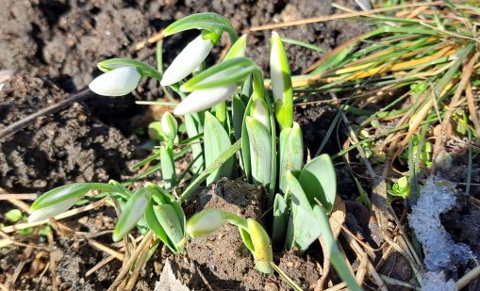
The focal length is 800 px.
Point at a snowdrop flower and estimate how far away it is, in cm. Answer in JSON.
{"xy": [277, 68], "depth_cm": 27.2}
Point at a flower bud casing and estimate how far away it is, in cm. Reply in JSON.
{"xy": [205, 99], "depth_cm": 24.9}
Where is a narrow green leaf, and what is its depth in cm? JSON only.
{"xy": [301, 218], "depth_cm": 28.0}
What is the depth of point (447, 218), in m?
0.313
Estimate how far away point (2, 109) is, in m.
0.354
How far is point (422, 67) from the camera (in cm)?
38.1
